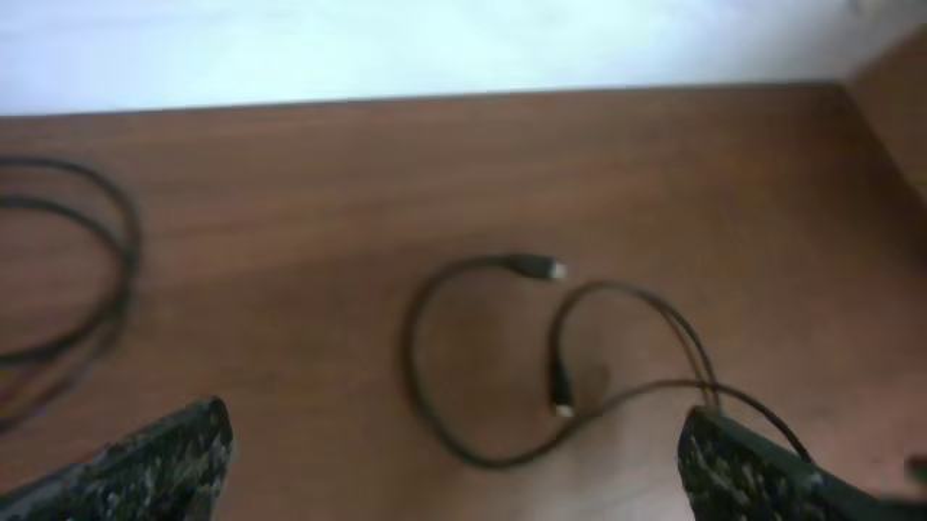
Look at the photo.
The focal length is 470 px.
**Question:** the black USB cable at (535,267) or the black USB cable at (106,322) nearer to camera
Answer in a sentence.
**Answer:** Pretty sure it's the black USB cable at (106,322).

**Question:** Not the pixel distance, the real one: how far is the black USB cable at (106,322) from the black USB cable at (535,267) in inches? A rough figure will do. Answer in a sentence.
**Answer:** It's about 13in.

